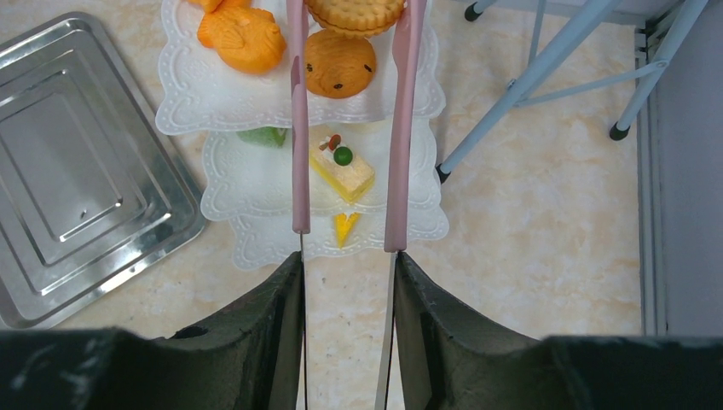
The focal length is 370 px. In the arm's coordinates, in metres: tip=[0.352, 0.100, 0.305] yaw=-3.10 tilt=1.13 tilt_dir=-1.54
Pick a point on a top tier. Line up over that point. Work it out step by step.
Top tier: at (219, 98)
Going straight down, the gripper lands at: (350, 290)
Gap right in the image ≈ -0.069 m
Gap up in the image ≈ 0.087 m
Image right, in the arm's axes = (cos(yaw), sin(yaw)) = (cos(-3.10), sin(-3.10)) = (-0.999, -0.042)
Image up, in the arm's axes = (-sin(yaw), cos(yaw)) = (0.042, -0.999)
Move = gap right * image right + gap up * image up = -0.069 * (-0.999, -0.042) + 0.087 * (0.042, -0.999) = (0.073, -0.084) m
Target = tip + move = (0.352, 0.100) + (0.073, -0.084) = (0.425, 0.016) m
Distance to move = sqrt(0.073^2 + (-0.084)^2) = 0.111 m
Lined up before moving (within 0.02 m)? 0.111 >= 0.02, so no
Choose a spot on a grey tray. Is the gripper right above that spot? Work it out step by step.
Grey tray: at (101, 194)
Going straight down, the gripper lands at: (350, 290)
Gap right in the image ≈ -0.300 m
Gap up in the image ≈ 0.112 m
Image right, in the arm's axes = (cos(yaw), sin(yaw)) = (cos(-3.10), sin(-3.10)) = (-0.999, -0.042)
Image up, in the arm's axes = (-sin(yaw), cos(yaw)) = (0.042, -0.999)
Move = gap right * image right + gap up * image up = -0.300 * (-0.999, -0.042) + 0.112 * (0.042, -0.999) = (0.304, -0.099) m
Target = tip + move = (0.352, 0.100) + (0.304, -0.099) = (0.656, 0.001) m
Distance to move = sqrt(0.304^2 + (-0.099)^2) = 0.320 m
Lined up (within 0.02 m)? 0.320 >= 0.02, so no
